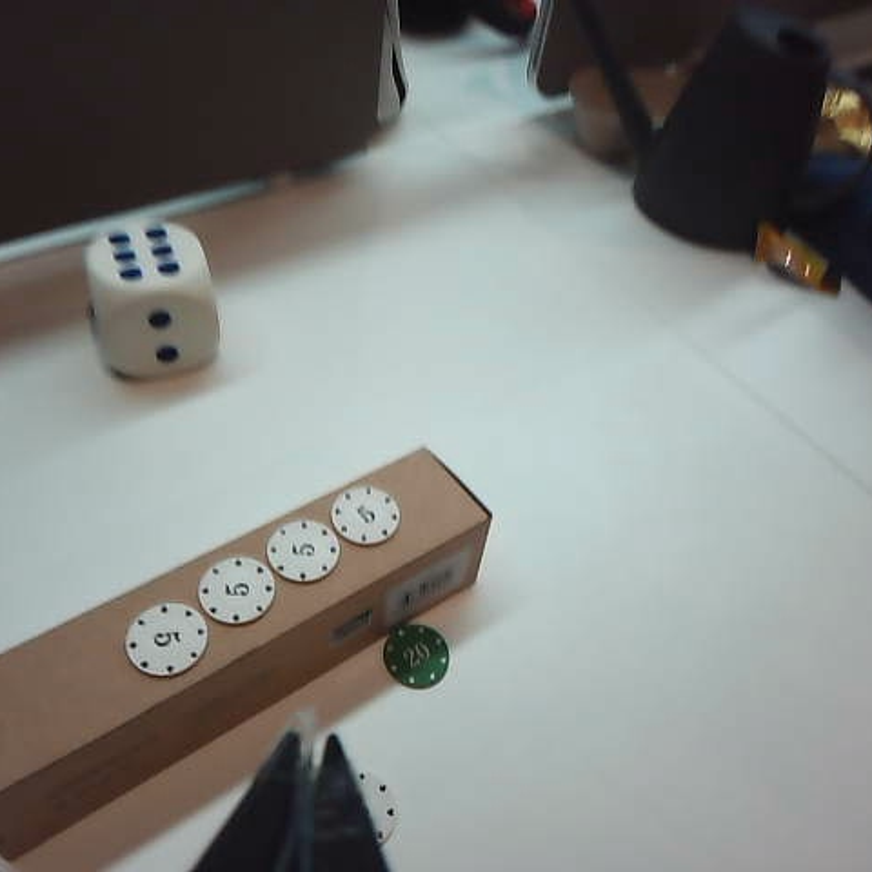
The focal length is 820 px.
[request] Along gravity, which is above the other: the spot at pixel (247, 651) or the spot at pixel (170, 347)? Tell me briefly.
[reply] The spot at pixel (247, 651) is higher.
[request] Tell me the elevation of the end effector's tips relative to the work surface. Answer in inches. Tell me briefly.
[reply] The tips are 13.7 inches up.
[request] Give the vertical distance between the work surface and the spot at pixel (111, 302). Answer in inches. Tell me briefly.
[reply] It's 2.8 inches up.
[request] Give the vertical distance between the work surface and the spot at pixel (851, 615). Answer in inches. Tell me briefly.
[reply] It's 0.0 inches up.
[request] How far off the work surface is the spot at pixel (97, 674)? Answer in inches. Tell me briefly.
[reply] Its height is 2.6 inches.
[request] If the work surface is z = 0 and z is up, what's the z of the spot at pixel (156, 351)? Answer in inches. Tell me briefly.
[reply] Its height is 1.0 inches.
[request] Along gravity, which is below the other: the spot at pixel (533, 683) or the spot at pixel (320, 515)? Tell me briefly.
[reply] The spot at pixel (533, 683) is lower.
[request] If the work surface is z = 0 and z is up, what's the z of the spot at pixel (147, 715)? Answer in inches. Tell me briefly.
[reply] Its height is 2.4 inches.
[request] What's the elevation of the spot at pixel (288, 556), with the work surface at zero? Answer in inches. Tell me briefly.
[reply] It's 2.7 inches up.
